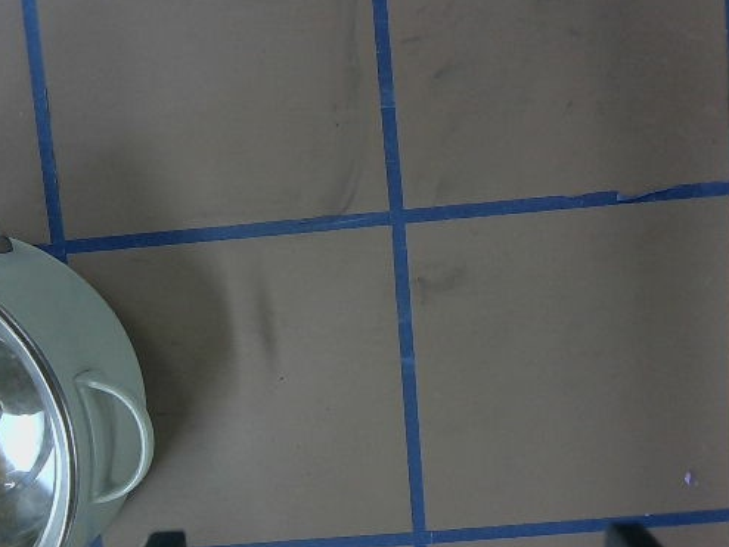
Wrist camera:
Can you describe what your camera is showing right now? I see a brownish-grey surface marked with a grid of blue tape, with part of a pale green pot with a clear lid at the left edge.
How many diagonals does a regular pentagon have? A regular pentagon has five diagonals.
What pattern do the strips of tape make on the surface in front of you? The blue strips cross each other to form a grid of large rectangles.
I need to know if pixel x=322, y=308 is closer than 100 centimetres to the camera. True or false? True
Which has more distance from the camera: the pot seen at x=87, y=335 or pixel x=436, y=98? Pixel x=436, y=98
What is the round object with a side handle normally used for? It looks like a pot, which is normally used for cooking food.
